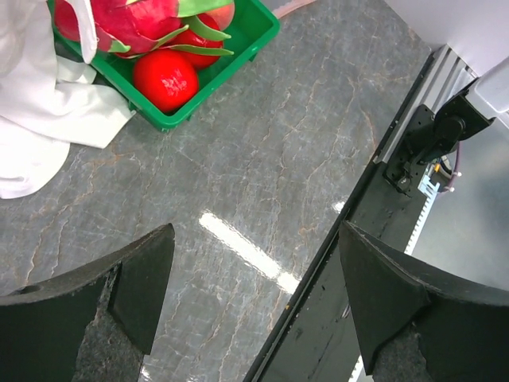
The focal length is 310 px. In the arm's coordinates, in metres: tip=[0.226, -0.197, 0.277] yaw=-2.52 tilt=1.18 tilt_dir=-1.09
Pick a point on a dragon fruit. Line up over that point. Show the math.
Dragon fruit: at (131, 27)
Spot straight below the gripper: (188, 262)
Error right in the image ≈ -0.086 m
Error up in the image ≈ 0.227 m
Image right, in the arm's axes = (cos(yaw), sin(yaw)) = (cos(-2.52), sin(-2.52)) = (-0.813, -0.582)
Image up, in the arm's axes = (-sin(yaw), cos(yaw)) = (0.582, -0.813)
Move = error right · image right + error up · image up = -0.086 · (-0.813, -0.582) + 0.227 · (0.582, -0.813) = (0.202, -0.134) m
Target = tip + move = (0.226, -0.197) + (0.202, -0.134) = (0.428, -0.331) m
Distance to move = √(0.202² + (-0.134)²) = 0.242 m
Lined up to begin with (within 0.02 m)? 0.242 ≥ 0.02, so no
